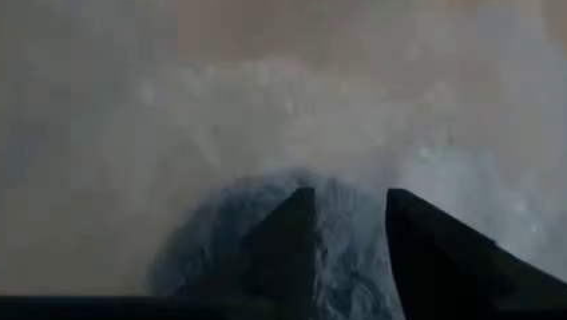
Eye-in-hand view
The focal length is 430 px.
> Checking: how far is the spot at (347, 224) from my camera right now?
Its depth is about 243 millimeters.
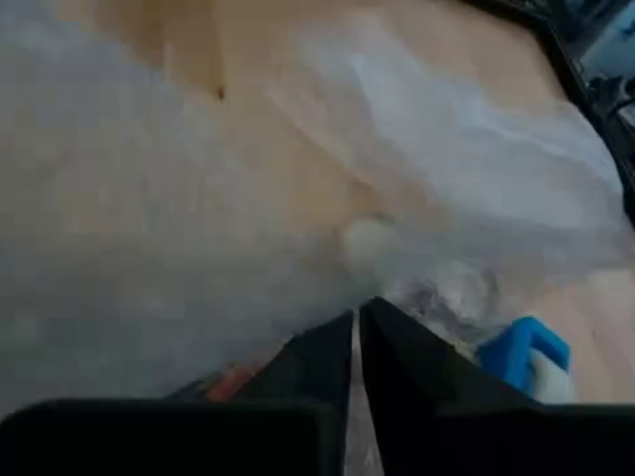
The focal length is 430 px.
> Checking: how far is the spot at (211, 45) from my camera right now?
Its depth is about 333 millimeters.
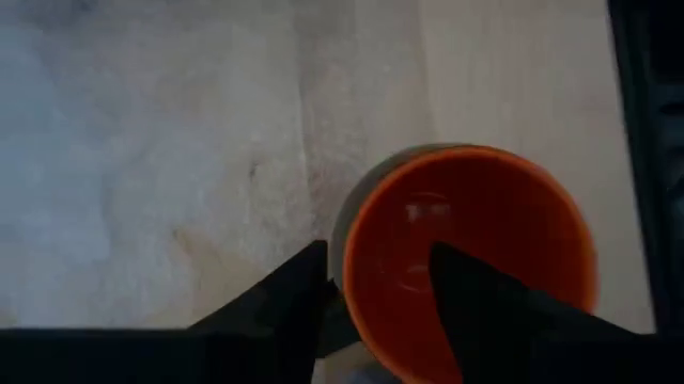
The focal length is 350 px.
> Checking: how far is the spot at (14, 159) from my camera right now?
Its depth is about 252 millimeters.
